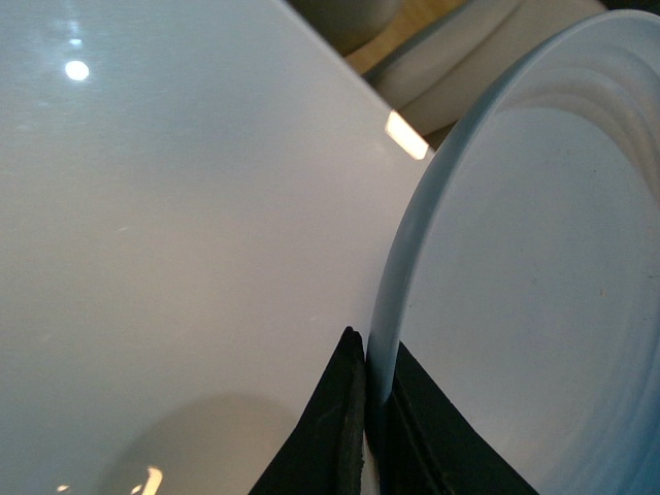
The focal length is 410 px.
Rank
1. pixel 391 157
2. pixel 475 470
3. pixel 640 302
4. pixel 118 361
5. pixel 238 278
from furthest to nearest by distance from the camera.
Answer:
1. pixel 391 157
2. pixel 238 278
3. pixel 118 361
4. pixel 640 302
5. pixel 475 470

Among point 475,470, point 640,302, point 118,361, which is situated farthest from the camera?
point 118,361

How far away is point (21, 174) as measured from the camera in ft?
0.990

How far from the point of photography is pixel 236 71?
1.383ft

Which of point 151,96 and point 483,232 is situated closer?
point 483,232

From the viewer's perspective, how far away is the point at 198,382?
37.0 cm

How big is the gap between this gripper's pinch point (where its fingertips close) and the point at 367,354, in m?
0.015

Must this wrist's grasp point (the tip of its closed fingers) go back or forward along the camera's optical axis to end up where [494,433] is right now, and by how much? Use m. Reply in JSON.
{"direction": "forward", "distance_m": 0.042}

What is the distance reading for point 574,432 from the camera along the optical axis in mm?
170

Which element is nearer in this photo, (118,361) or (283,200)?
(118,361)

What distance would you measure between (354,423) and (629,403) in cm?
18.1

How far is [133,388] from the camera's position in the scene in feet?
1.101

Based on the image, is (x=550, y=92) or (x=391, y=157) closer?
(x=550, y=92)

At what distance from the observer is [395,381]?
0.079 meters

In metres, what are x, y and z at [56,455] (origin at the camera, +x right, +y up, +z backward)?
(-0.202, -0.150, -0.302)

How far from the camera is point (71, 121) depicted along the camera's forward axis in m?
0.327

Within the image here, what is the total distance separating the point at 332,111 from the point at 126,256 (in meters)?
0.290

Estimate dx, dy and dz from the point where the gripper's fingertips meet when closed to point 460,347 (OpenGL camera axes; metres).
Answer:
(0.032, -0.008, -0.026)

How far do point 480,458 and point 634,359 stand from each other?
0.169 metres

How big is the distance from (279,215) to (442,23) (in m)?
0.356

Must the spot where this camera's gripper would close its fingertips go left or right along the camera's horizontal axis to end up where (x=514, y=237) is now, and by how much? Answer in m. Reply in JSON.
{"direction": "right", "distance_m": 0.052}

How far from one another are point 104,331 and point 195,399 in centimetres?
9.9

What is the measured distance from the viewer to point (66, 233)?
315mm

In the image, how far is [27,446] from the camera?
29.2cm

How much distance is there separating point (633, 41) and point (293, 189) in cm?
35.4

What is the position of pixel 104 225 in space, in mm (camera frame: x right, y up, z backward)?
(-183, 23, -333)

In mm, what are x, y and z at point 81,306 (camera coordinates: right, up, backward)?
(-192, -42, -317)
